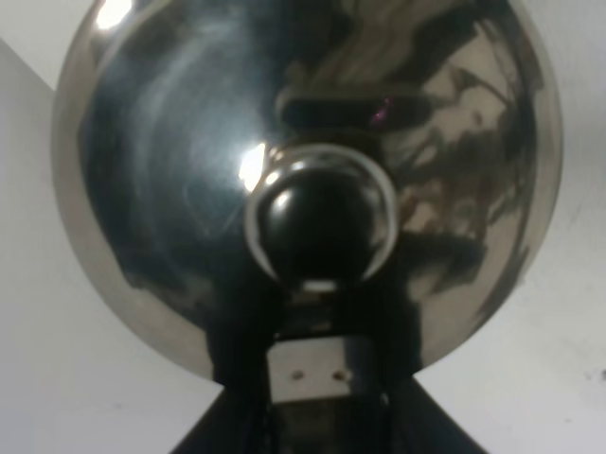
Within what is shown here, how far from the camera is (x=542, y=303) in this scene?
0.270m

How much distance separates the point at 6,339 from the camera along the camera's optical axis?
1.403ft

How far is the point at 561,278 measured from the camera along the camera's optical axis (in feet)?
0.833

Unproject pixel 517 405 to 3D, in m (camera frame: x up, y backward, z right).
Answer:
(-0.100, -0.328, 0.119)

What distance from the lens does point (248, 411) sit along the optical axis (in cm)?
9.3

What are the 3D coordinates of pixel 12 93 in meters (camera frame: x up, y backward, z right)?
(0.104, -0.444, -0.226)

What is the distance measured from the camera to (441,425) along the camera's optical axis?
0.293ft

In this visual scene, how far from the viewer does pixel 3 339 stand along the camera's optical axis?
427 millimetres

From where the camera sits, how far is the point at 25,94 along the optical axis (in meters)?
0.445

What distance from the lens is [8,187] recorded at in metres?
0.431

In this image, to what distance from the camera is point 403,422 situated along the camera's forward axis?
0.092 m

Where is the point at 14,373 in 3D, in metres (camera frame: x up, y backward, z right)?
(-0.108, -0.430, -0.218)
